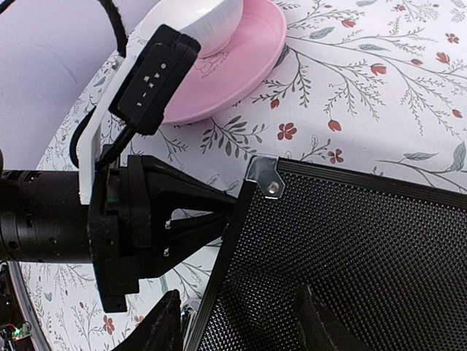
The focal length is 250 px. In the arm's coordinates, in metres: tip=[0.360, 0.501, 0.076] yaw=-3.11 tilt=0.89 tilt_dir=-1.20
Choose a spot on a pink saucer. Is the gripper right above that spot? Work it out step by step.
Pink saucer: at (244, 54)
Spot straight below the gripper: (246, 298)
Error right in the image ≈ -0.013 m
Error up in the image ≈ 0.214 m
Image right, in the arm's axes = (cos(yaw), sin(yaw)) = (cos(-3.11), sin(-3.11)) = (-1.000, -0.032)
Image up, in the arm's axes = (-sin(yaw), cos(yaw)) = (0.032, -1.000)
Move = error right × image right + error up × image up = -0.013 × (-1.000, -0.032) + 0.214 × (0.032, -1.000) = (0.020, -0.214) m
Goal = tip + move = (0.360, 0.501) + (0.020, -0.214) = (0.380, 0.287) m
Distance to move = √(0.020² + (-0.214)²) = 0.215 m
Lined up (within 0.02 m)? 0.215 ≥ 0.02, so no
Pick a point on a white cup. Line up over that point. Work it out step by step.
White cup: at (203, 20)
Spot straight below the gripper: (246, 298)
Error right in the image ≈ -0.030 m
Error up in the image ≈ 0.209 m
Image right, in the arm's axes = (cos(yaw), sin(yaw)) = (cos(-3.11), sin(-3.11)) = (-1.000, -0.032)
Image up, in the arm's axes = (-sin(yaw), cos(yaw)) = (0.032, -1.000)
Move = error right × image right + error up × image up = -0.030 × (-1.000, -0.032) + 0.209 × (0.032, -1.000) = (0.037, -0.208) m
Goal = tip + move = (0.360, 0.501) + (0.037, -0.208) = (0.397, 0.293) m
Distance to move = √(0.037² + (-0.208)²) = 0.211 m
Already lined up (within 0.02 m)? 0.211 ≥ 0.02, so no
